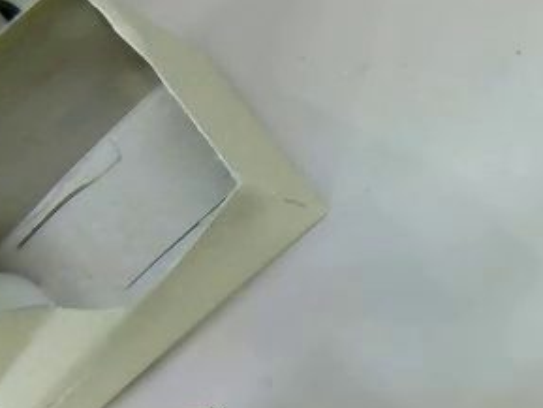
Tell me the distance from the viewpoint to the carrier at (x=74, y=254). 27.6 centimetres
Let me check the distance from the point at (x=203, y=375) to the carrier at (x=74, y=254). 7.5 centimetres
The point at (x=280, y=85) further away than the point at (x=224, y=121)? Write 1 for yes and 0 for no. 1
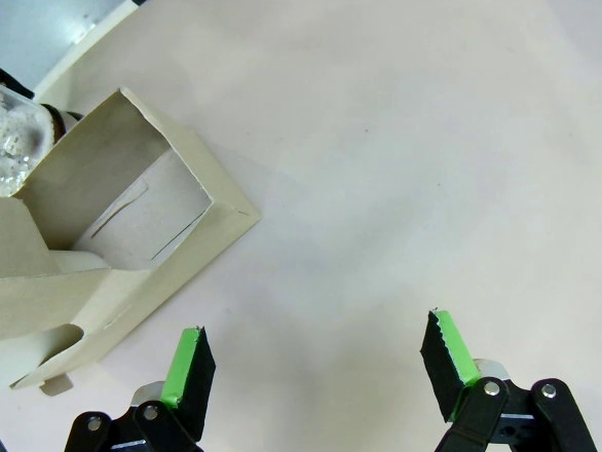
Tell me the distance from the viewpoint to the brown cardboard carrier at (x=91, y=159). 19.9 centimetres
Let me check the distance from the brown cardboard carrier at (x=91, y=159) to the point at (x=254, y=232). 11.5 centimetres
